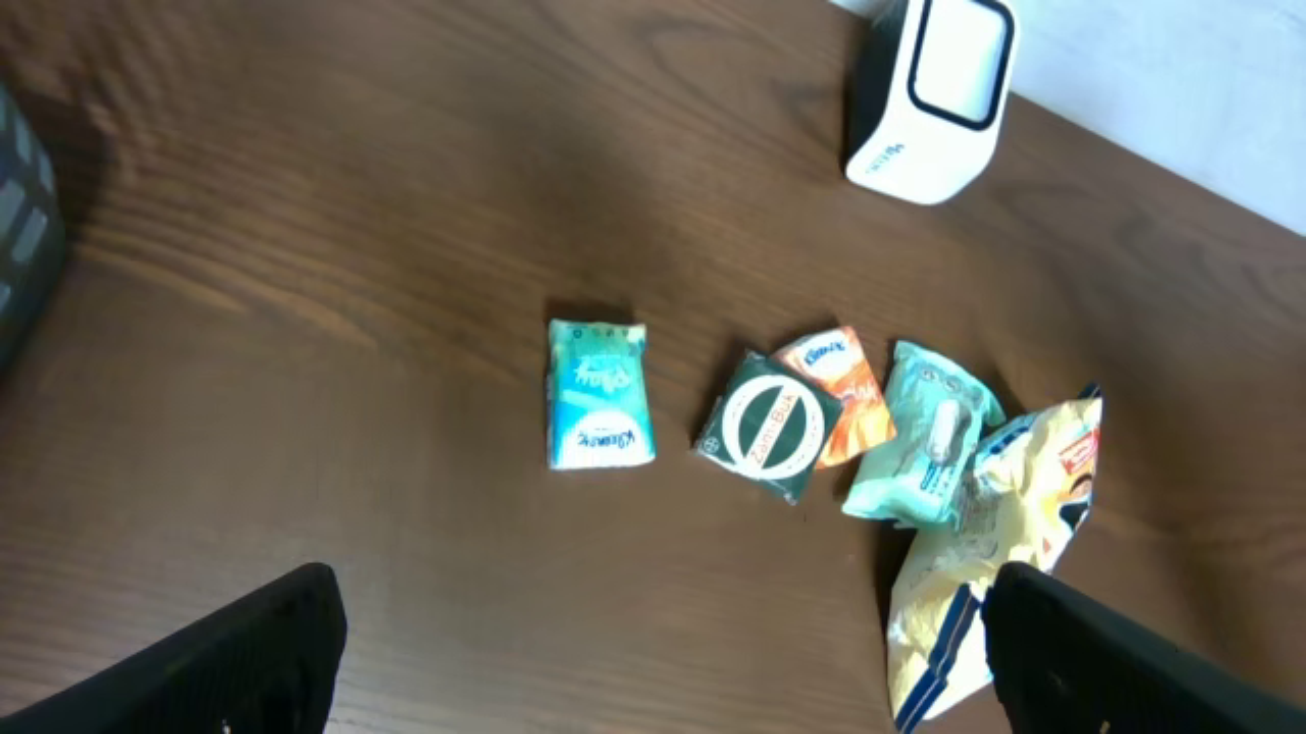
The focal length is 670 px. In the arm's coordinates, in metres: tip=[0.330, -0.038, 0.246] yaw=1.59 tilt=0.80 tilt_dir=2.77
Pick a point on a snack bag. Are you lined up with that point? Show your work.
Snack bag: at (827, 357)
Going straight down, the gripper lands at: (464, 564)
Offset right in the image ≈ 0.192 m
Offset up in the image ≈ 0.117 m
Image right, in the arm's axes = (cos(yaw), sin(yaw)) = (cos(1.59), sin(1.59)) = (-0.019, 1.000)
Image up, in the arm's axes = (-sin(yaw), cos(yaw)) = (-1.000, -0.019)
Move = offset right * image right + offset up * image up = 0.192 * (-0.019, 1.000) + 0.117 * (-1.000, -0.019) = (-0.121, 0.190) m
Goal = tip + move = (0.330, -0.038) + (-0.121, 0.190) = (0.209, 0.152) m
Distance to move = sqrt((-0.121)^2 + 0.190^2) = 0.225 m
Lined up (within 0.02 m)? 0.225 >= 0.02, so no
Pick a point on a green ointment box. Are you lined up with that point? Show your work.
Green ointment box: at (764, 437)
Going straight down, the gripper lands at: (464, 564)
Offset right in the image ≈ 0.146 m
Offset up in the image ≈ 0.066 m
Image right, in the arm's axes = (cos(yaw), sin(yaw)) = (cos(1.59), sin(1.59)) = (-0.019, 1.000)
Image up, in the arm's axes = (-sin(yaw), cos(yaw)) = (-1.000, -0.019)
Move = offset right * image right + offset up * image up = 0.146 * (-0.019, 1.000) + 0.066 * (-1.000, -0.019) = (-0.069, 0.145) m
Goal = tip + move = (0.330, -0.038) + (-0.069, 0.145) = (0.261, 0.107) m
Distance to move = sqrt((-0.069)^2 + 0.145^2) = 0.161 m
Lined up (within 0.02 m)? 0.161 >= 0.02, so no
